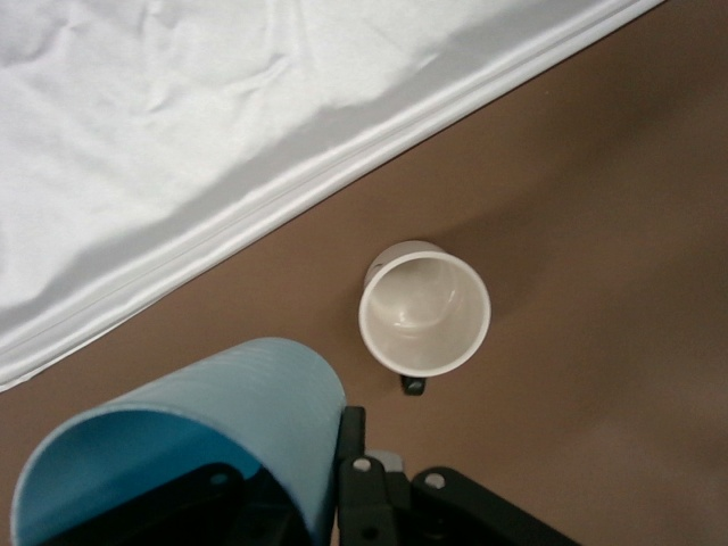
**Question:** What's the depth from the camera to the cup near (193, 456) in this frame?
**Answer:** Roughly 16.1 centimetres.

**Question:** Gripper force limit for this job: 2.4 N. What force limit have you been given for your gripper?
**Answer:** 2.4 N

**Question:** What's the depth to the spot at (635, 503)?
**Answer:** Maybe 46.0 centimetres.

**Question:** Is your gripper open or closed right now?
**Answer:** Closed on an object

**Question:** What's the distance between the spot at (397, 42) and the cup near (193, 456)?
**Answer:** Roughly 32.9 centimetres.

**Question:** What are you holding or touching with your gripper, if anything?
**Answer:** I'm holding a light-blue, cup-like cylinder by its wall.

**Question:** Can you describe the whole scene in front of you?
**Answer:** A white mug with a dark handle stands on a plain brown surface, with a white cloth or sheet covering the upper left. In the lower left, my black gripper has hold of a light-blue, cup-like cylinder.

